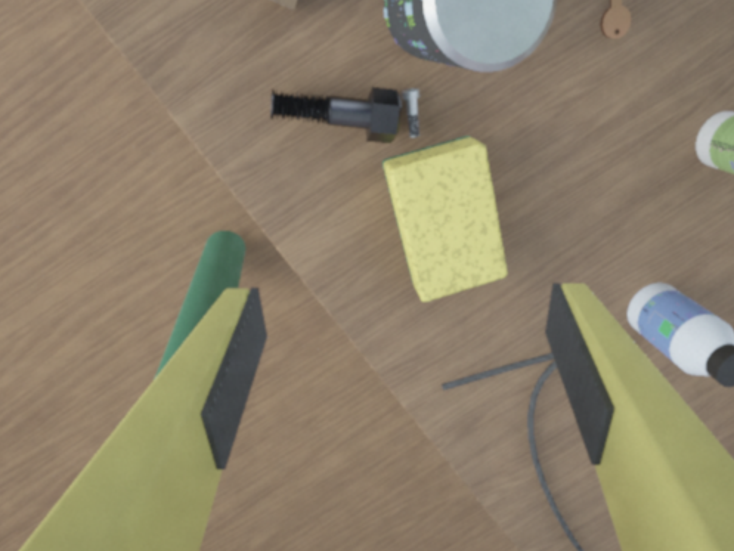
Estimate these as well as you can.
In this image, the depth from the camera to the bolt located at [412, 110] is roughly 14.8 in.
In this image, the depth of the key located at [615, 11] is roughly 14.6 in.
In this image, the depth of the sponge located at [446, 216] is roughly 15.1 in.
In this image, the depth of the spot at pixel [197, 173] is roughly 48.4 in.
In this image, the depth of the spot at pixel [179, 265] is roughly 51.5 in.
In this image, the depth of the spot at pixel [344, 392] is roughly 59.6 in.
